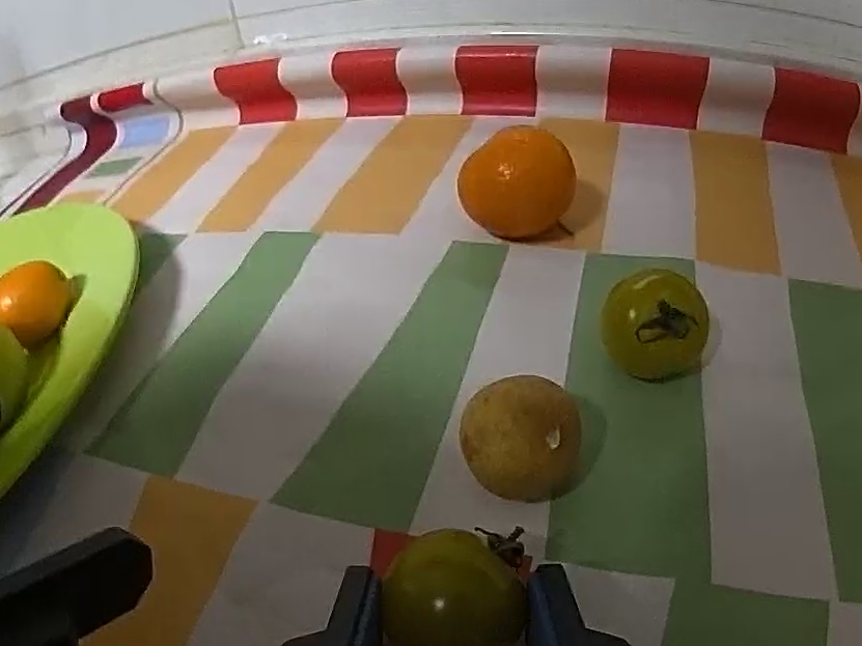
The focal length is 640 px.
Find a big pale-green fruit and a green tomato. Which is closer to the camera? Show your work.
Big pale-green fruit: pixel (452, 604), depth ≈ 11.0 cm
Green tomato: pixel (654, 318), depth ≈ 15.2 cm
Depths: 11.0 < 15.2
Answer: big pale-green fruit
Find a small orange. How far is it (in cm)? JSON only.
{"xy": [516, 187], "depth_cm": 19.5}
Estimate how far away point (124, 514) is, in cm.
15.7
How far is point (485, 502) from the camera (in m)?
0.149
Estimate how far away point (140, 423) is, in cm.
17.9
